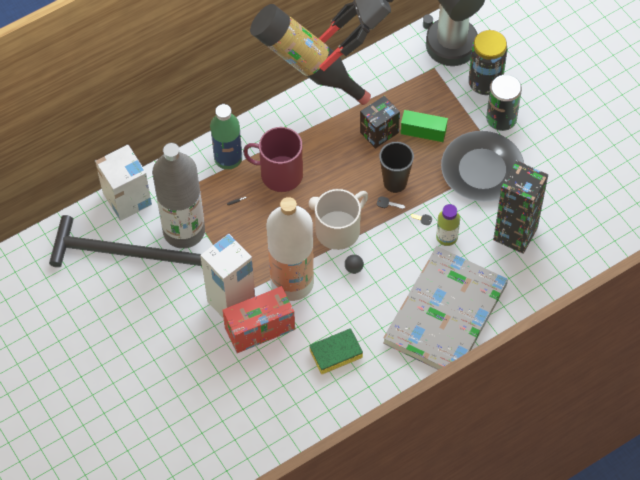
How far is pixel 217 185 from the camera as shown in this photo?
144.04 inches

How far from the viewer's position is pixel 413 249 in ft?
11.74

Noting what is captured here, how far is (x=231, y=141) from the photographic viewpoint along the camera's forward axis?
358.6cm

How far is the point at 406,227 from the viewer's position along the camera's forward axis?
11.828ft

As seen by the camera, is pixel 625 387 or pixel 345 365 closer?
pixel 345 365

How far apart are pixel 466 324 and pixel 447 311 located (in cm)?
4.7

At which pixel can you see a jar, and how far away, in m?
(487, 60), 3.649 m

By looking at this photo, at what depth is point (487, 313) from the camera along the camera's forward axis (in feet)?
11.41

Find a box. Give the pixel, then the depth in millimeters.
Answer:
(259, 319), 3413 millimeters

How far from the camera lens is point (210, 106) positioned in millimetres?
4292

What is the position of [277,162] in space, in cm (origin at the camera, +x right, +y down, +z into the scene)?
(-8.6, -15.7, 355.0)

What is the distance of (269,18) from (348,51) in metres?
0.17

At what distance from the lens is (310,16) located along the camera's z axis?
4.23m

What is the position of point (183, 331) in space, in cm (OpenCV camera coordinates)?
(-27.3, 18.3, 349.4)

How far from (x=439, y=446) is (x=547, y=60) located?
3.217 ft

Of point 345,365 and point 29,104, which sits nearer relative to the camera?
point 345,365

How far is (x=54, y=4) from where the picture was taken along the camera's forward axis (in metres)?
3.66

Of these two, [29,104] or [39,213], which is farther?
[39,213]

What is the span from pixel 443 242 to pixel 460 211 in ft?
0.29
